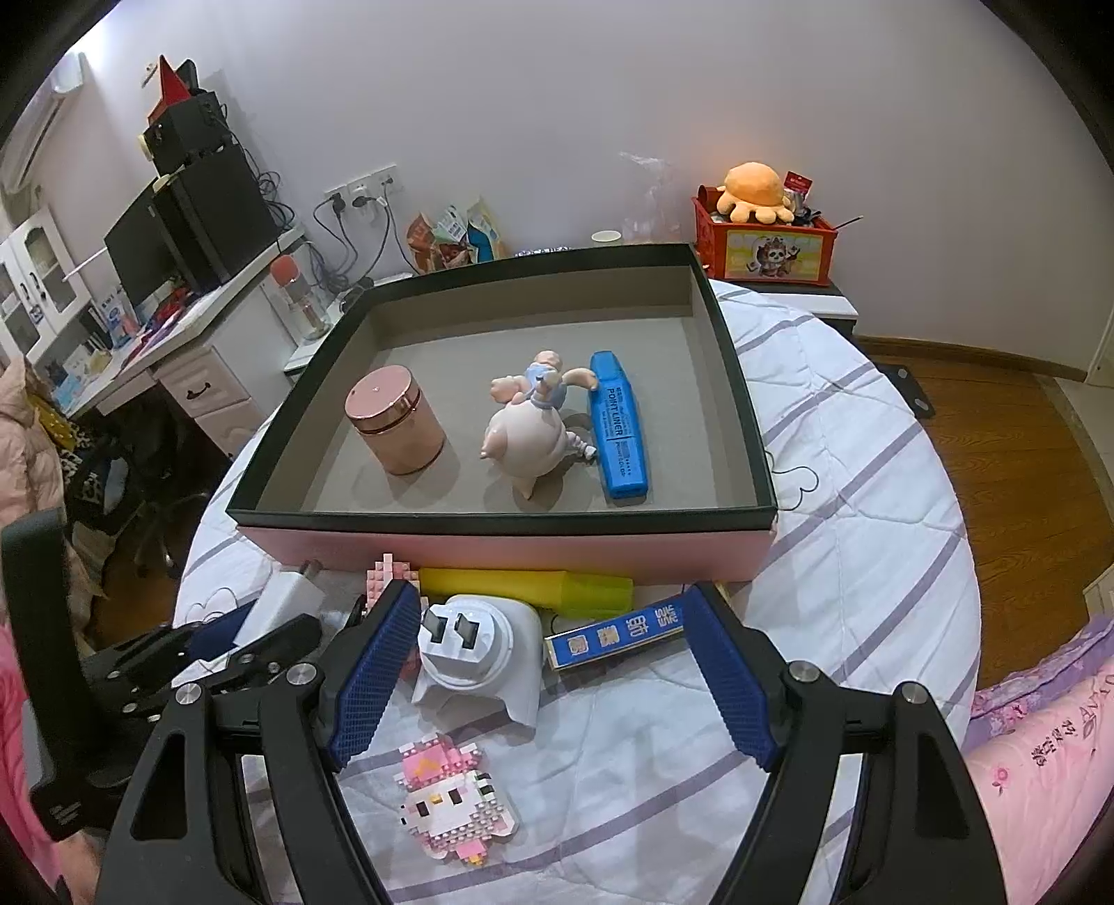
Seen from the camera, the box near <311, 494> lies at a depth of 27 cm.
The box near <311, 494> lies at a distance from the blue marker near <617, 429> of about 21 cm.
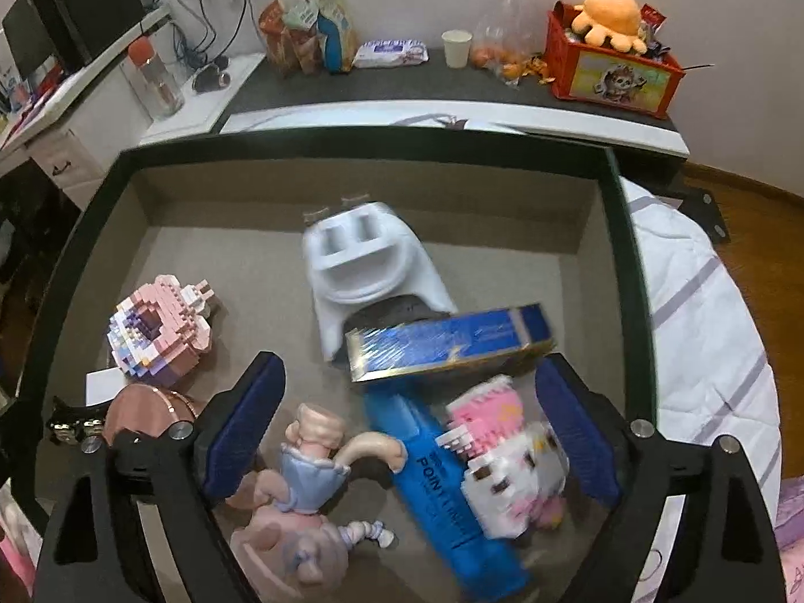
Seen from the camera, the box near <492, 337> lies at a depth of 13 cm.
